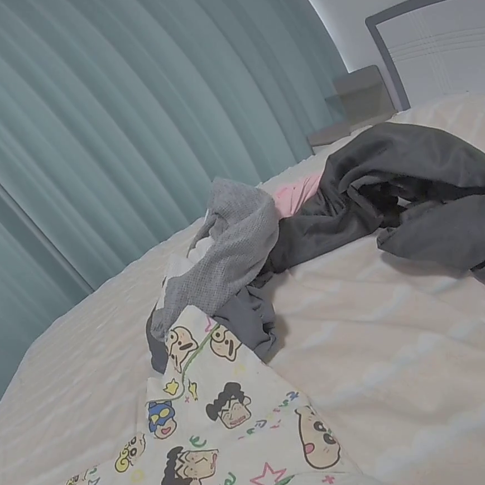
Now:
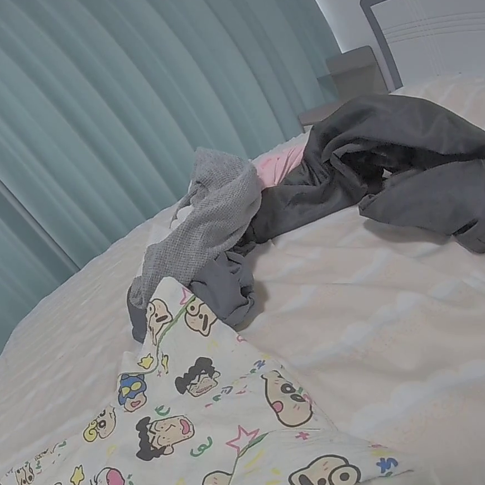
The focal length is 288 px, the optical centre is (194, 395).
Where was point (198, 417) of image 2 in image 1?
[227, 451]
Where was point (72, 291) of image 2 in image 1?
[88, 313]
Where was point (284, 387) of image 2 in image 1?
[317, 425]
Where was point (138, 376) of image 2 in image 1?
[166, 403]
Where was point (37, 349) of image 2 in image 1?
[53, 371]
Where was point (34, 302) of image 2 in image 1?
[49, 321]
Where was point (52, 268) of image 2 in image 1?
[65, 288]
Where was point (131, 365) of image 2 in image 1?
[157, 392]
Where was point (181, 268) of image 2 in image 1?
[203, 303]
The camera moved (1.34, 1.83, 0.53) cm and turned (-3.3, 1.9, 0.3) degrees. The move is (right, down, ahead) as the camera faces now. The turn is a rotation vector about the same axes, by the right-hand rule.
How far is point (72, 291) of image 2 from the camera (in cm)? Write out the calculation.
Same point in image 1: (88, 313)
Lens distortion: too large to triangulate
Depth: about 88.3 cm
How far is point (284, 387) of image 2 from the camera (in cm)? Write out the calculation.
Same point in image 1: (317, 425)
Lens distortion: too large to triangulate
Depth: about 20.1 cm
